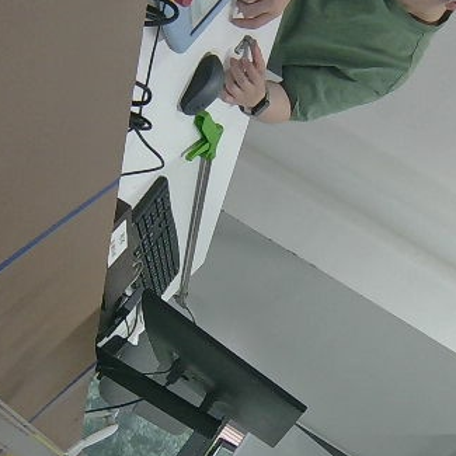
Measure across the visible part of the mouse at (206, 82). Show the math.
Actual size ≈ 10.3 cm
Opposite edges: (189, 114), (219, 59)
Apparent size = √((219 - 189)² + (114 - 59)²) = 63 px
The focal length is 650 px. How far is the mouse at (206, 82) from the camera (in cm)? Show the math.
Distance = focal length × actual size / apparent size = 650 × 10.3 / 63 = 106.3 cm
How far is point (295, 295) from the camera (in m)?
2.555
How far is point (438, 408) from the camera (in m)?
2.578
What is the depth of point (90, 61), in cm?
59.9
